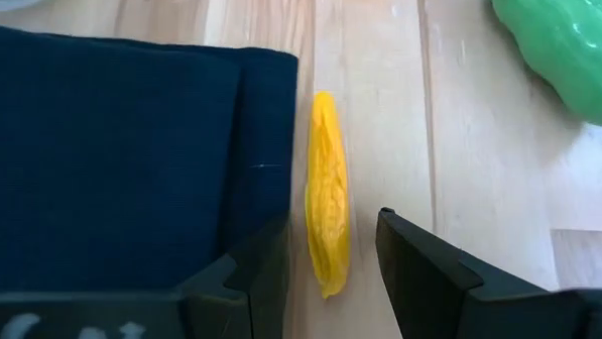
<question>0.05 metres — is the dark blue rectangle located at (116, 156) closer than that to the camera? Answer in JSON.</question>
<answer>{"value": false}</answer>
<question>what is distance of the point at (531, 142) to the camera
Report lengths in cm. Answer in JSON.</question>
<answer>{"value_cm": 12.5}</answer>
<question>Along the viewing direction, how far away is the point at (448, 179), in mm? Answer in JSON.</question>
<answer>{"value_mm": 119}</answer>
